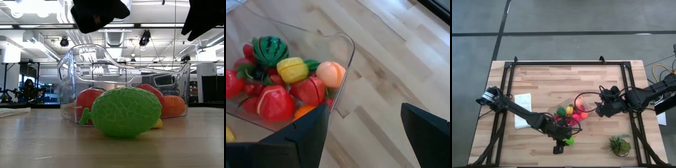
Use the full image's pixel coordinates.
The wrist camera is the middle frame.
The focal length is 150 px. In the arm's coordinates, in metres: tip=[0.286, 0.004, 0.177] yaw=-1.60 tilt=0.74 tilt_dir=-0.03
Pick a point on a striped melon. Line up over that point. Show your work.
Striped melon: pixel (271, 49)
Spot straight below the gripper: (360, 131)
Gap right in the image ≈ -0.163 m
Gap up in the image ≈ 0.135 m
Image right, in the arm's axes = (cos(yaw), sin(yaw)) = (cos(-1.60), sin(-1.60)) = (-0.029, -1.000)
Image up, in the arm's axes = (-sin(yaw), cos(yaw)) = (1.000, -0.029)
Move = gap right · image right + gap up · image up = -0.163 · (-0.029, -1.000) + 0.135 · (1.000, -0.029) = (0.140, 0.159) m
New position = tip + move = (0.286, 0.004) + (0.140, 0.159) = (0.426, 0.163) m
Distance to move = √(0.140² + 0.159²) = 0.212 m
Lined up before the move (within 0.02 m)? 0.212 ≥ 0.02, so no
